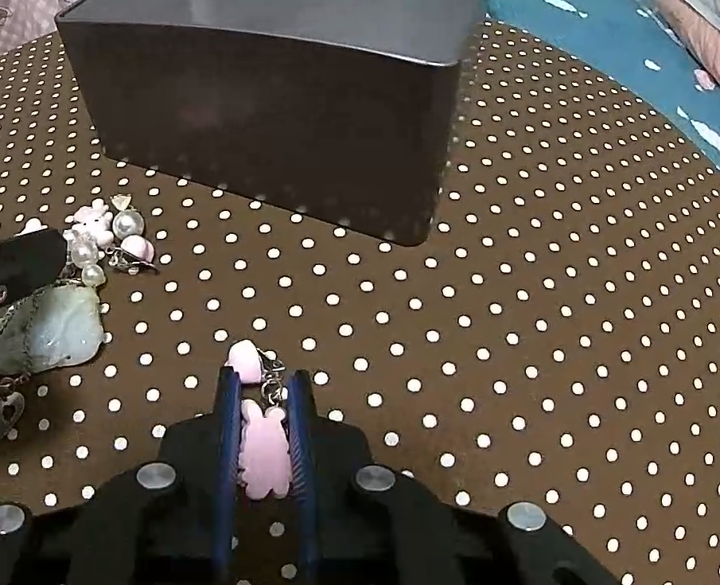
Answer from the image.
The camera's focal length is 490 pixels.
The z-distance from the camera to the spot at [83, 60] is 0.14 meters.
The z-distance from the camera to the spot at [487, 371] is 0.14 meters.
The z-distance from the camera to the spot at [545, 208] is 0.18 meters.
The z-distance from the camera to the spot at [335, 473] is 0.08 meters.
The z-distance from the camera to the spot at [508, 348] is 0.14 meters.
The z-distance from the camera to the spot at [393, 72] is 0.11 meters.
